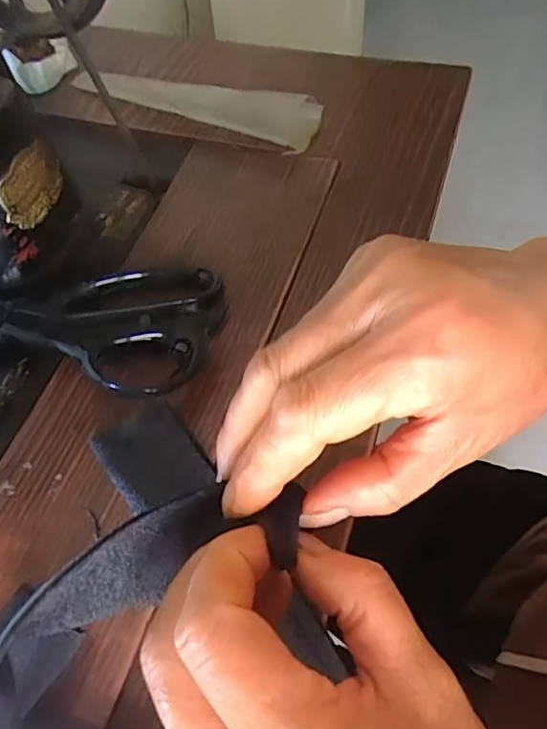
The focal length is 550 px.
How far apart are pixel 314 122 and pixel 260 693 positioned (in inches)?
14.00

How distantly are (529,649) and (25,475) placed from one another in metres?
0.249

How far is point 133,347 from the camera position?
0.288 m

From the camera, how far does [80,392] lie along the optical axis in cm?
29.0

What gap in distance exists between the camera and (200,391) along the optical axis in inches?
11.07

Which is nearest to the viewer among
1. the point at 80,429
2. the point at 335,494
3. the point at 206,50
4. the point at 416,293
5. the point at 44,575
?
the point at 416,293

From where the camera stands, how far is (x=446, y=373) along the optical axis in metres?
0.136

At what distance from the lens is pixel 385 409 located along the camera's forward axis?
5.49 inches

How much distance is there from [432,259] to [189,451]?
15.6 cm

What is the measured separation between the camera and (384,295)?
145 millimetres

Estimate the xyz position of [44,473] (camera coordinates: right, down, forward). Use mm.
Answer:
(-113, 53, 269)

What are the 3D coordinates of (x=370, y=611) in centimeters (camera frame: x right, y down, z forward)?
(2.6, 6.6, 14.7)

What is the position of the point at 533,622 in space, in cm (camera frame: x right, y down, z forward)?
(12.1, 12.0, 25.6)

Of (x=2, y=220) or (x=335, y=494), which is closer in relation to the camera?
(x=335, y=494)

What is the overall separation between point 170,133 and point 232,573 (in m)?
0.345

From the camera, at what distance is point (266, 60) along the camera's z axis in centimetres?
43.2

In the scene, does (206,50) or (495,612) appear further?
(206,50)

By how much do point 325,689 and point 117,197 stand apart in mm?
331

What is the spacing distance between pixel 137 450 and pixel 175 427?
0.021 metres

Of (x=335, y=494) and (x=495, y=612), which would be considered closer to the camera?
(x=335, y=494)

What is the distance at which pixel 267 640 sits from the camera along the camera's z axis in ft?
0.415

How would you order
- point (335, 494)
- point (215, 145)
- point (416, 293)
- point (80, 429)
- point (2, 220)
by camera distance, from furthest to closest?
point (215, 145), point (2, 220), point (80, 429), point (335, 494), point (416, 293)

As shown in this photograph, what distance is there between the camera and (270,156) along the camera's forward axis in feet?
1.232
